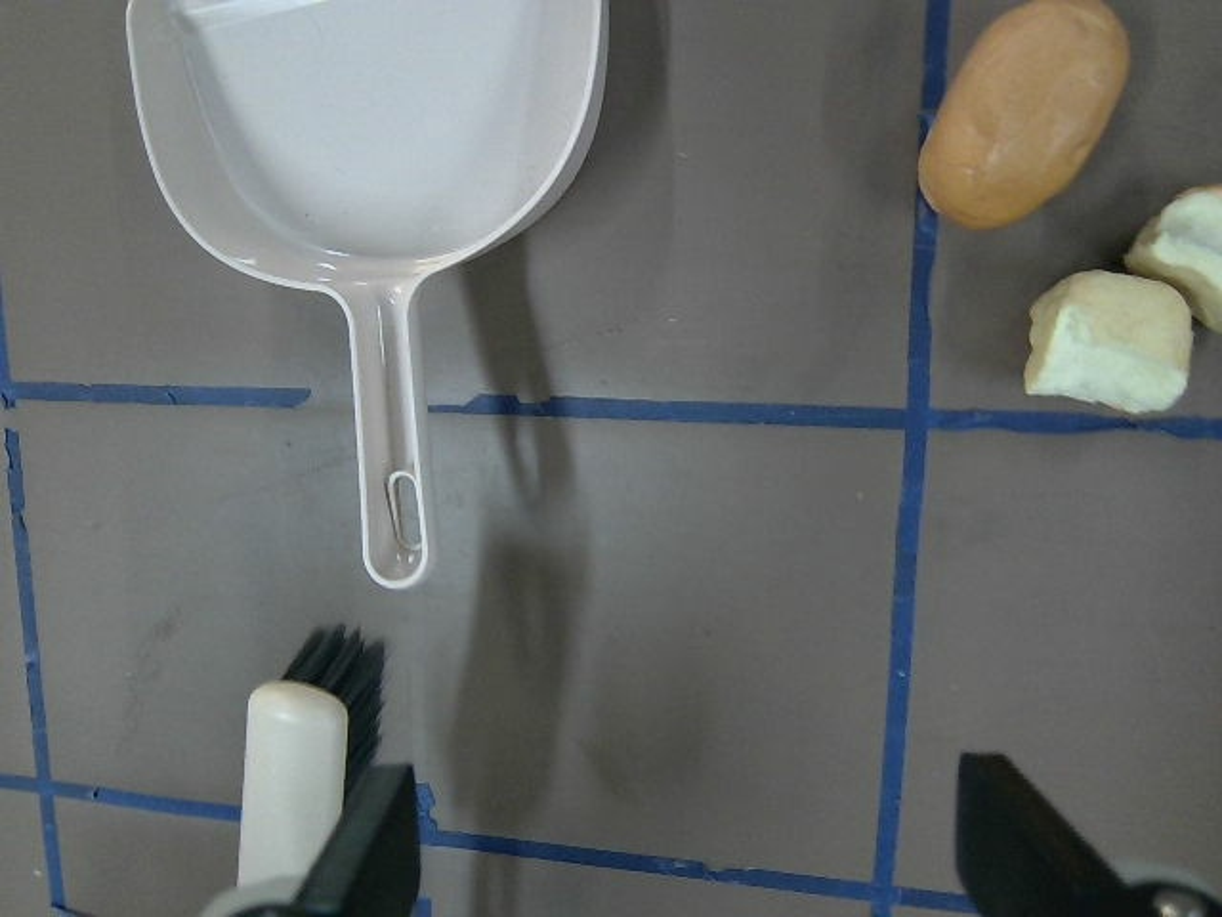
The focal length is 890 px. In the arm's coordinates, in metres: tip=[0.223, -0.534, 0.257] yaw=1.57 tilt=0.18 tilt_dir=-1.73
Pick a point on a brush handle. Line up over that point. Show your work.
Brush handle: at (294, 721)
Going straight down, the gripper lands at: (743, 529)
Error right in the picture ≈ -0.167 m
Error up in the picture ≈ -0.055 m
Picture right, in the arm's axes = (cos(yaw), sin(yaw)) = (cos(1.57), sin(1.57)) = (0.001, 1.000)
Picture up, in the arm's axes = (-sin(yaw), cos(yaw)) = (-1.000, 0.001)
Move = error right × picture right + error up × picture up = -0.167 × (0.001, 1.000) + (-0.055) × (-1.000, 0.001) = (0.055, -0.167) m
Target = tip + move = (0.223, -0.534) + (0.055, -0.167) = (0.278, -0.701) m
Length of the move = √(0.055² + (-0.167)²) = 0.176 m
Lined up already (within 0.02 m)? 0.176 ≥ 0.02, so no
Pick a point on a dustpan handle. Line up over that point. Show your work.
Dustpan handle: at (388, 386)
Going straight down, the gripper lands at: (743, 529)
Error right in the picture ≈ -0.145 m
Error up in the picture ≈ 0.073 m
Picture right, in the arm's axes = (cos(yaw), sin(yaw)) = (cos(1.57), sin(1.57)) = (0.001, 1.000)
Picture up, in the arm's axes = (-sin(yaw), cos(yaw)) = (-1.000, 0.001)
Move = error right × picture right + error up × picture up = -0.145 × (0.001, 1.000) + 0.073 × (-1.000, 0.001) = (-0.073, -0.145) m
Target = tip + move = (0.223, -0.534) + (-0.073, -0.145) = (0.150, -0.679) m
Length of the move = √((-0.073)² + (-0.145)²) = 0.162 m
Lined up already (within 0.02 m)? 0.162 ≥ 0.02, so no
